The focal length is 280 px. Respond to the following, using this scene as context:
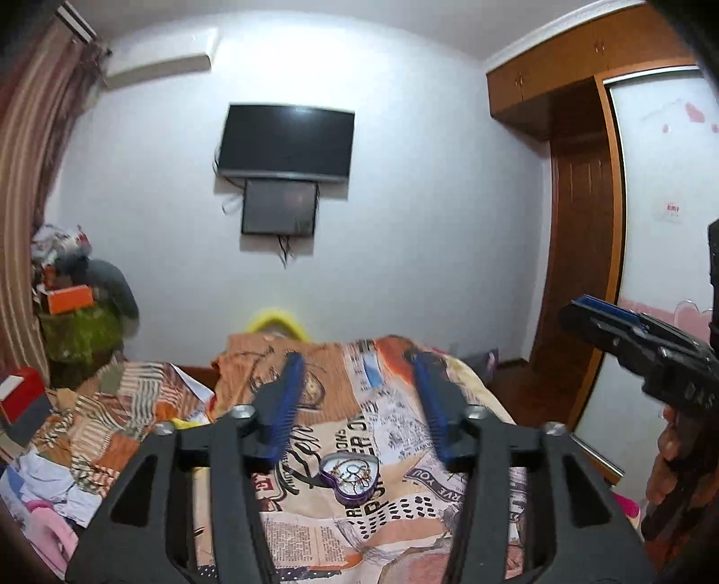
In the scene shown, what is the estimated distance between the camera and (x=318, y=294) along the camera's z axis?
1572mm

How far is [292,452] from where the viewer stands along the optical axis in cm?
42.6

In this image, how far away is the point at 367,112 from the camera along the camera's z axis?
56.31 inches

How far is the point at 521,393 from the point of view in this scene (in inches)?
68.56

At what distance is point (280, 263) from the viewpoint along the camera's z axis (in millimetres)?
1479

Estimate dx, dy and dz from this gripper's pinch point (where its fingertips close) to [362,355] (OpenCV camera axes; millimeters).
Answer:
(9, 200, 835)

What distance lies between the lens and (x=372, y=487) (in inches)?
13.70

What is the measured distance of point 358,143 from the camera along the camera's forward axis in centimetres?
146.0

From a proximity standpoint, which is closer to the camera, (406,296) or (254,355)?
(254,355)

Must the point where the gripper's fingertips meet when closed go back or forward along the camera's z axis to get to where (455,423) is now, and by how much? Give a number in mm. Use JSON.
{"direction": "back", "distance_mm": 48}

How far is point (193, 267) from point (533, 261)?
2476 mm

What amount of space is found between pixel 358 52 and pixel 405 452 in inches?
80.88

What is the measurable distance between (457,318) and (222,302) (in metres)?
1.543

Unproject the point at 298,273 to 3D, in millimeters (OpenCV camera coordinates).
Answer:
(-348, -90, 1519)

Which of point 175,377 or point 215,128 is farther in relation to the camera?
point 215,128

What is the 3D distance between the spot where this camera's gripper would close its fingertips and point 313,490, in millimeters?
371

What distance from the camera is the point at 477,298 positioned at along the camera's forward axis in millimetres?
1885

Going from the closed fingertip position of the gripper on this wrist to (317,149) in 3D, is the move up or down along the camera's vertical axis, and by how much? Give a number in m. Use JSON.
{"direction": "up", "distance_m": 0.792}

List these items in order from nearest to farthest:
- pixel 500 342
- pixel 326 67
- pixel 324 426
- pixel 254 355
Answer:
pixel 324 426 → pixel 254 355 → pixel 326 67 → pixel 500 342

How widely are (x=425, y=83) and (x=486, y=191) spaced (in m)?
0.889

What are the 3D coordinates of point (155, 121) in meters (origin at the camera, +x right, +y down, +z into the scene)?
(-1.240, -1.018, 1.087)

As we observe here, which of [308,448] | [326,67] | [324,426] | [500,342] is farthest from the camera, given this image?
[500,342]

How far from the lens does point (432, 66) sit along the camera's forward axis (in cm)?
145.7

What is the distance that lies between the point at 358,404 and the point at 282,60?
1862 mm

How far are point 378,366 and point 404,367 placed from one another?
89 millimetres

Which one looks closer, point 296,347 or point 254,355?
point 254,355

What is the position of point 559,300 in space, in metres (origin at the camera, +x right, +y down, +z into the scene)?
(1.583, 0.086, 1.781)
